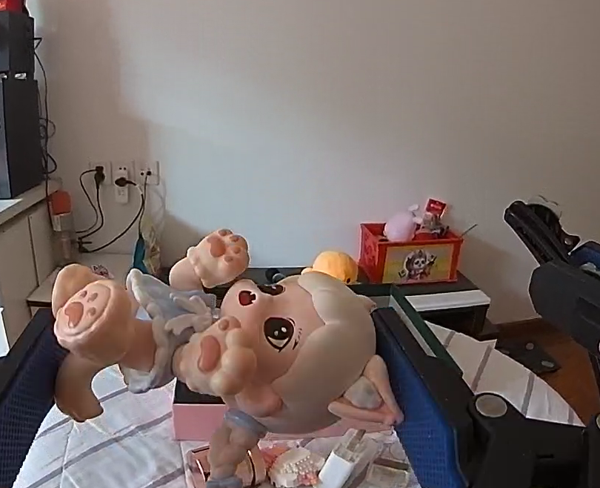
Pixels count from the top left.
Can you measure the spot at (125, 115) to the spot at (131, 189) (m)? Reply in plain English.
About 0.26 meters.
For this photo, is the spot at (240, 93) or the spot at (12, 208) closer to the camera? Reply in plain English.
The spot at (12, 208) is closer.
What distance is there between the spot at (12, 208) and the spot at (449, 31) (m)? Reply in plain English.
Best guess: 1.62 meters.
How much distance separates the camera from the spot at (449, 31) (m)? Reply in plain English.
1.54 meters from the camera.
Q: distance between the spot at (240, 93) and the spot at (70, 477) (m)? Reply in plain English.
Roughly 1.37 meters.
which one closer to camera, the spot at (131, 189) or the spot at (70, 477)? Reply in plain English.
The closer one is the spot at (70, 477).
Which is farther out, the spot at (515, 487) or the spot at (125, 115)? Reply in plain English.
The spot at (125, 115) is farther.
